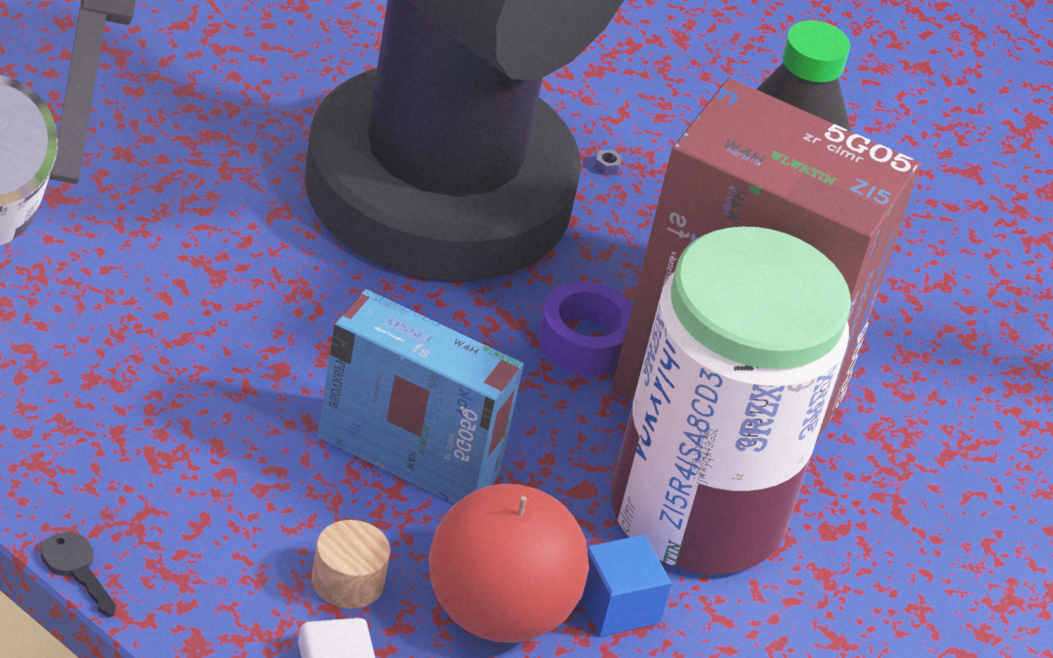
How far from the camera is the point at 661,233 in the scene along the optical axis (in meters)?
1.348

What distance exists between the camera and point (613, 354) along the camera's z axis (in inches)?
56.08

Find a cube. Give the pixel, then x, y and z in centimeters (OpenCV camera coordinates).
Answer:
(624, 586), at (4.4, 11.5, 129.3)

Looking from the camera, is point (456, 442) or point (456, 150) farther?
point (456, 150)

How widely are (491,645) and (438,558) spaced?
52mm

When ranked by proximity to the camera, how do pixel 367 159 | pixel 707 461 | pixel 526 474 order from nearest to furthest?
1. pixel 707 461
2. pixel 526 474
3. pixel 367 159

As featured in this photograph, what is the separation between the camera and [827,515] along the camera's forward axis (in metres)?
1.386

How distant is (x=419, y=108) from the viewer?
1425mm

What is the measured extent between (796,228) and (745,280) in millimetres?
52

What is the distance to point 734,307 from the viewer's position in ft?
4.123

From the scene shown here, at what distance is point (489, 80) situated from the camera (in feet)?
4.616

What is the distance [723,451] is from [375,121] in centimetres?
28.8

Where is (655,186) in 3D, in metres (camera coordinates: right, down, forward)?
(0.069, -0.076, 1.541)

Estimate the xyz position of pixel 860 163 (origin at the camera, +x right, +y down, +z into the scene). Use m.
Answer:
(0.153, -0.076, 1.327)

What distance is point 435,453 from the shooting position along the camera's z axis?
133.8 centimetres

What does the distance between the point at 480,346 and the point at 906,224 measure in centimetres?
32.8

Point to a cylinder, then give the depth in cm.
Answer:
(350,563), 128.6 cm

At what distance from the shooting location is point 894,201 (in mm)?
1312

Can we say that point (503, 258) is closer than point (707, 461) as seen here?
No
